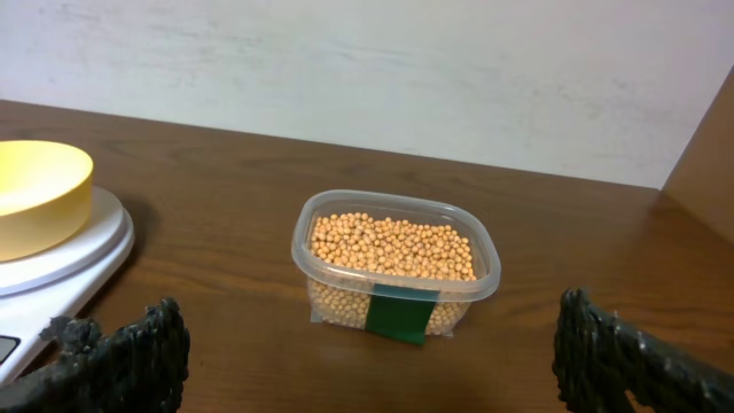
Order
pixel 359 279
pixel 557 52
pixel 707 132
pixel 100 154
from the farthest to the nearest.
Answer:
pixel 707 132 > pixel 557 52 > pixel 100 154 > pixel 359 279

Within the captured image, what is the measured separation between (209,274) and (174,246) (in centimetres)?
5.7

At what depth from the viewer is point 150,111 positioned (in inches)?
22.96

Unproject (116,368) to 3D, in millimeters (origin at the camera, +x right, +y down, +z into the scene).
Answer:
(-49, 32, 73)

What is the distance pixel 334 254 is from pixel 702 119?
2.257 ft

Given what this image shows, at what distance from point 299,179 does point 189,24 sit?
0.892ft

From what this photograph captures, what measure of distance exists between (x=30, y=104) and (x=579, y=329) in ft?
2.565

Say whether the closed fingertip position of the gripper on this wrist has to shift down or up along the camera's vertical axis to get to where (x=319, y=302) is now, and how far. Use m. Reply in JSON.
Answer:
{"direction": "down", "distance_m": 0.039}

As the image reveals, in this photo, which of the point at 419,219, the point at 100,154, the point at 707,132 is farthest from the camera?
the point at 707,132

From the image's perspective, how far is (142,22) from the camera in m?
0.518

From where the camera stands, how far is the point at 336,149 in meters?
0.604

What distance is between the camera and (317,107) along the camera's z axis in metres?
0.586

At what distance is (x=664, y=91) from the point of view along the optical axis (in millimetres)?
587

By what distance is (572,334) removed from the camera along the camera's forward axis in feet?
0.275

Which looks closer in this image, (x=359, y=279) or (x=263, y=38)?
(x=359, y=279)

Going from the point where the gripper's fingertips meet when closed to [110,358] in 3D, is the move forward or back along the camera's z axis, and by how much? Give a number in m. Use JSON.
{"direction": "back", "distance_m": 0.023}

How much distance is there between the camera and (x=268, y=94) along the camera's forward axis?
574 mm

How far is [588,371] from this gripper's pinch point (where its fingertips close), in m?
0.051

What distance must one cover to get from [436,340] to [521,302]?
104 millimetres

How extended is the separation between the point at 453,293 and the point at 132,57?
565 mm

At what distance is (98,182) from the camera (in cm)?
44.2

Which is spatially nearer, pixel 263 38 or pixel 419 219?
pixel 419 219

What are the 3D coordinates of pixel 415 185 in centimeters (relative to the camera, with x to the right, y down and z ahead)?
(7.5, -2.8, 53.6)

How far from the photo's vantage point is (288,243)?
0.383 m

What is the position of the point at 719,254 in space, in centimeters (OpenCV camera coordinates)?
(49.1, 6.8, 50.9)

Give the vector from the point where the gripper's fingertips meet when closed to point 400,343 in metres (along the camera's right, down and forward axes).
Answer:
(0.030, 0.075, 0.200)

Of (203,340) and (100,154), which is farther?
(100,154)
